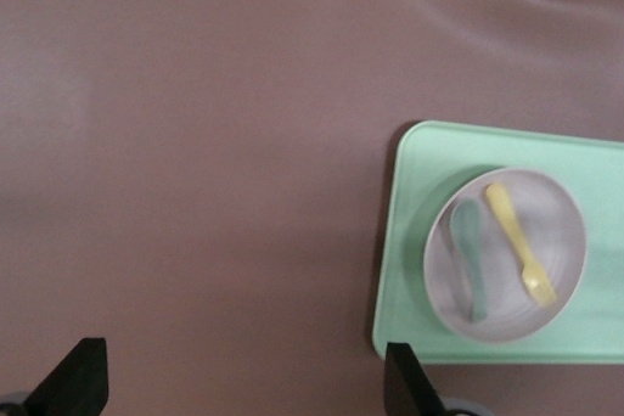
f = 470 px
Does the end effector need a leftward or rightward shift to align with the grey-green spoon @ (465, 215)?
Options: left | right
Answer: right
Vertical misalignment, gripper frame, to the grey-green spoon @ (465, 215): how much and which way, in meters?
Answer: Up: 0.005 m.
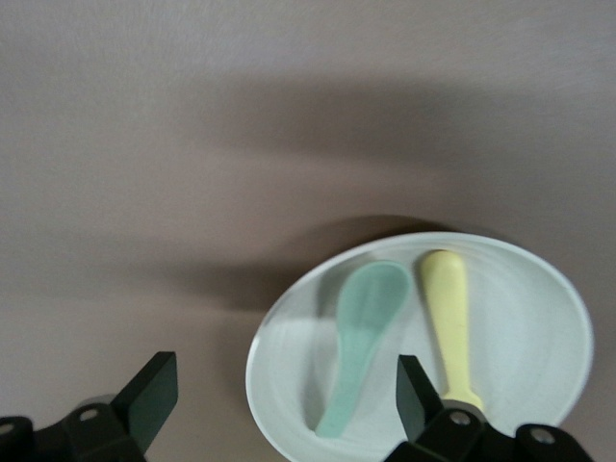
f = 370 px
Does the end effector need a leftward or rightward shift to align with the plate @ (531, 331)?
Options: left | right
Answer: right
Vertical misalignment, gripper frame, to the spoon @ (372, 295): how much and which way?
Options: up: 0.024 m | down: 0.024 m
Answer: up: 0.024 m
